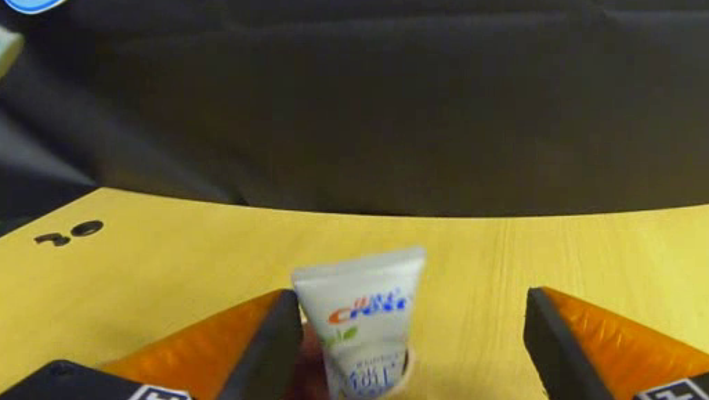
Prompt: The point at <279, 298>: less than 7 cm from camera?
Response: no

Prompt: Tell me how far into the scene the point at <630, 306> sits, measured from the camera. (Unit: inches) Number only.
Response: 10.4

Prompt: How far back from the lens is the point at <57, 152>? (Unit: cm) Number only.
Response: 64.4

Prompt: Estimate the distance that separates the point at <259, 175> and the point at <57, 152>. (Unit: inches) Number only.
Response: 16.8

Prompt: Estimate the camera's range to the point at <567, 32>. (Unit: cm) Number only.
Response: 29.2

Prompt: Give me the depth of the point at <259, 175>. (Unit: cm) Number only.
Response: 51.2

